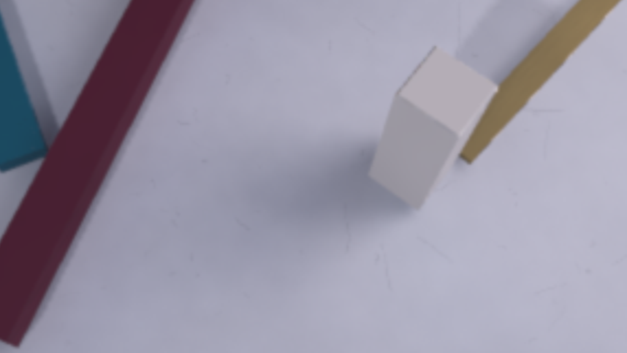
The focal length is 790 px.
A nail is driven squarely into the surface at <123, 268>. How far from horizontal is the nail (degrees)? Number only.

90

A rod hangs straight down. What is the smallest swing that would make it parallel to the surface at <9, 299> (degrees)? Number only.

90

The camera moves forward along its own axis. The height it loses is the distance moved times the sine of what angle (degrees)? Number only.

69

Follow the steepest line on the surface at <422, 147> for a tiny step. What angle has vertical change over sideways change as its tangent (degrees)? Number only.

90

